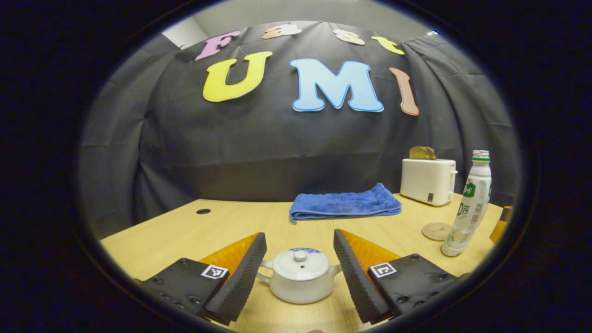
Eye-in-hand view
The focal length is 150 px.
Which is nearer to the camera, would you say: pixel [249, 72] or the folded blue towel at pixel [344, 203]?
the folded blue towel at pixel [344, 203]

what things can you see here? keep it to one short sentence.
a white lidded pot, a blue towel, a toaster with bread, a bottle, a round coaster-like disc, colorful letters and a gripper on or around a wooden table.

how far behind the small white teapot at pixel [300, 277], depth-wise, is the table at pixel [185, 236]? Report lengths in millimetres.
about 160 mm

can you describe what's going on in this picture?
a gripper with two black and orange fingers is reaching toward a small white lidded pot on a light wooden table, with a few other items behind it and colorful letters on a black cloth backdrop.

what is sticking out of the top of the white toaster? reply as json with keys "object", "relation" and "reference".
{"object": "bread", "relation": "in", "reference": "white toaster"}

